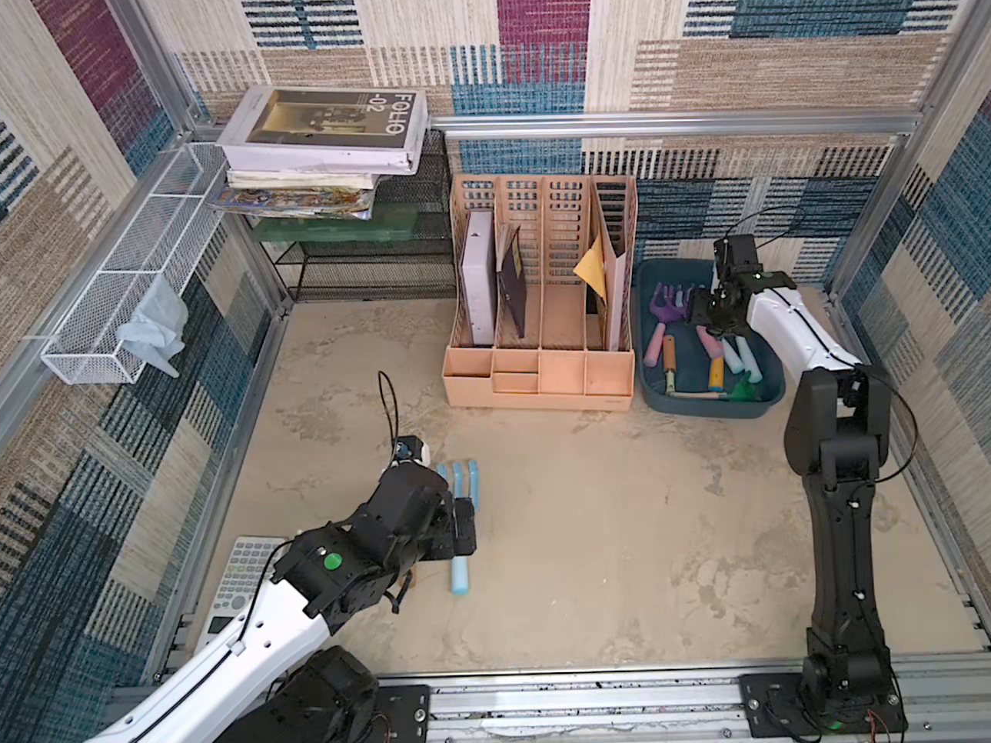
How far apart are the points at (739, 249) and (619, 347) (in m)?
0.262
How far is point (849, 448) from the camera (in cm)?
64.8
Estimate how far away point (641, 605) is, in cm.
83.7
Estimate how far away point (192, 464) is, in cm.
95.7
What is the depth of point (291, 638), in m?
0.479
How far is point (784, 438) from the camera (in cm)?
70.4
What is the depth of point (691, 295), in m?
1.016
